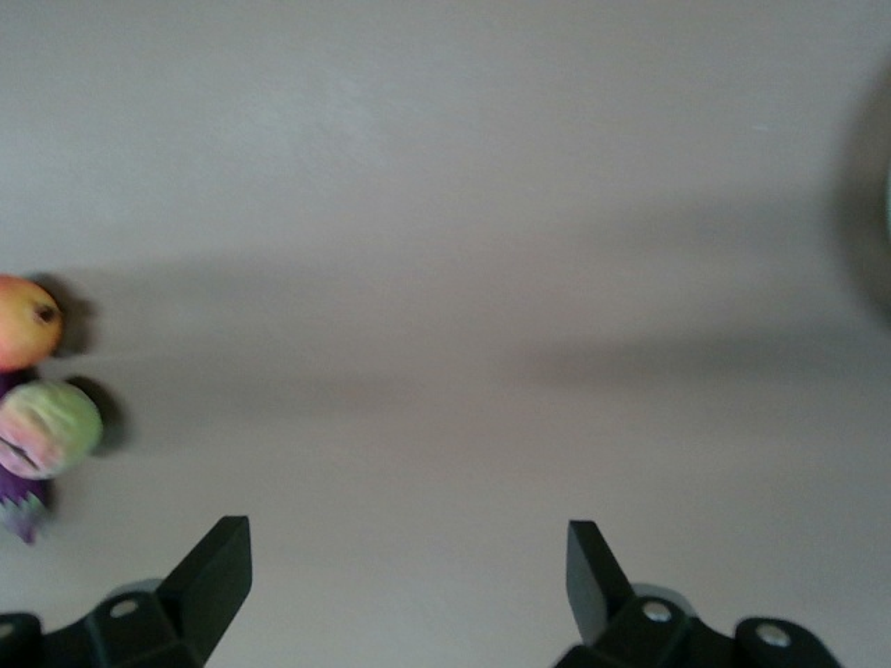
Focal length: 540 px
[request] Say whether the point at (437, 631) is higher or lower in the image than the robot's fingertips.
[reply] lower
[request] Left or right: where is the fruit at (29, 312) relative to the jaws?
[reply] left
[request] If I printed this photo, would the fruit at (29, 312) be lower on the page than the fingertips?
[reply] no
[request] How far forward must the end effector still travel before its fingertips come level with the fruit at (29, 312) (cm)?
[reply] 26.0 cm
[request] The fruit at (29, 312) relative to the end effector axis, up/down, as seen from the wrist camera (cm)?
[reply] up 4.9 cm
